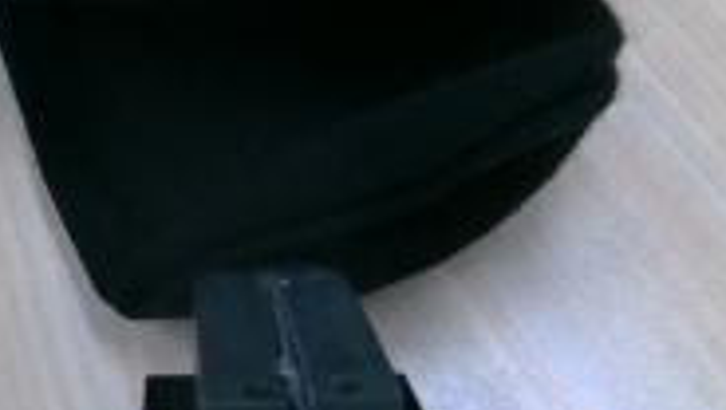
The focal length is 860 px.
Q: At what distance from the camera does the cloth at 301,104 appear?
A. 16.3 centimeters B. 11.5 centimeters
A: B
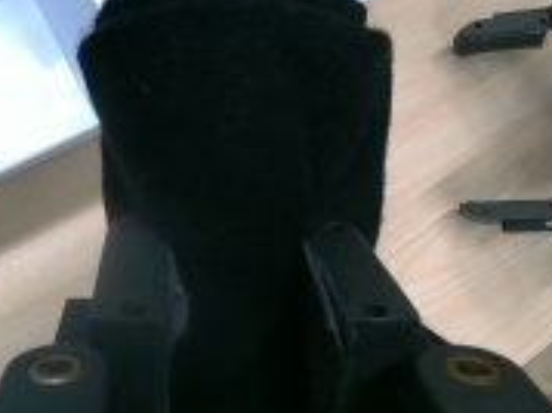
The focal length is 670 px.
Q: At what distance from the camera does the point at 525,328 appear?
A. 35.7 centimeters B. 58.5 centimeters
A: A
